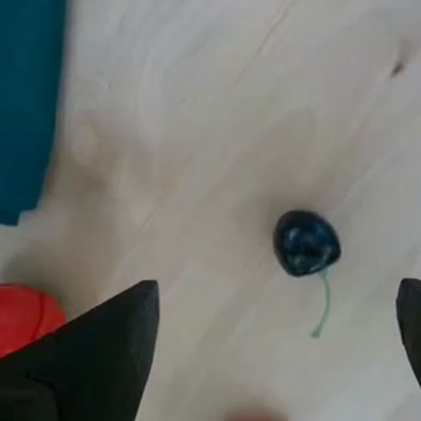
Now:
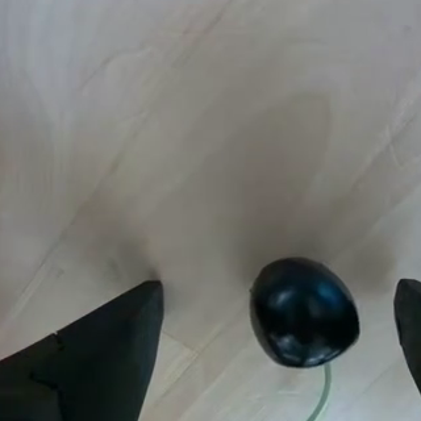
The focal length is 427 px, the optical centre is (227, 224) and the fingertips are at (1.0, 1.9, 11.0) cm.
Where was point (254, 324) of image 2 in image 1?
[276, 253]
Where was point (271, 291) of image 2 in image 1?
[285, 230]
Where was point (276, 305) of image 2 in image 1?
[289, 238]
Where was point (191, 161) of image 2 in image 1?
[232, 154]
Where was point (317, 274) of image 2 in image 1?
[314, 218]
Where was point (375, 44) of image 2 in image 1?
[338, 78]
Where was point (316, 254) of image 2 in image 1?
[312, 210]
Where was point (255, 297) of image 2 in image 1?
[275, 236]
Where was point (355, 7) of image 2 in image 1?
[325, 58]
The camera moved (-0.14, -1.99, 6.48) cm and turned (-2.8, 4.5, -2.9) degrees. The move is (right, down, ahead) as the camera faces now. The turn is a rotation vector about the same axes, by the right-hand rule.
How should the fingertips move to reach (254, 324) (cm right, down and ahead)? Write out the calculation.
In image 1: (276, 253)
Lens distortion: small
With the camera's turn undone = (276, 253) rotated by (2.8, -4.5, 2.9) degrees = (241, 234)
Shift in y = 234 - 324 = -90 px
Pixels from centre = 234 - 224 = 10 px
Depth = (focal length · move down - pixels from centre · move ahead) / shift = (427 · (-1.99) - 10 · 6.48) / (-90) = (-849.73 - 64.8) / (-90) = -914.53 / (-90) = 10.2 cm
Right of the camera = (x - centre x) · depth / focal length = (254 - 227) · 10.2 / 427 = 0.6 cm
Down from the camera = (y - centre y) · depth / focal length = (324 - 224) · 10.2 / 427 = 2.4 cm
From the fingertips = (right, down, depth) - fingertips = (0.6, 2.4, 10.2) - (1.0, 1.9, 11.0) = (-0.4, 0.5, -0.8) cm
Between the fingers? yes
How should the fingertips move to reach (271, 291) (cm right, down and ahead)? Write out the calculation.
In image 1: (285, 230)
Lens distortion: small
With the camera's turn undone = (285, 230) rotated by (2.8, -4.5, 2.9) degrees = (251, 211)
Shift in y = 211 - 291 = -80 px
Pixels from centre = 211 - 224 = -13 px
Depth = (focal length · move down - pixels from centre · move ahead) / shift = (427 · (-1.99) - (-13) · 6.48) / (-80) = (-849.73 - (-84.24)) / (-80) = -765.49 / (-80) = 9.6 cm
Right of the camera = (x - centre x) · depth / focal length = (271 - 227) · 9.6 / 427 = 1.0 cm
Down from the camera = (y - centre y) · depth / focal length = (291 - 224) · 9.6 / 427 = 1.5 cm
From the fingertips = (right, down, depth) - fingertips = (1.0, 1.5, 9.6) - (1.0, 1.9, 11.0) = (0.0, -0.4, -1.4) cm
Between the fingers? yes
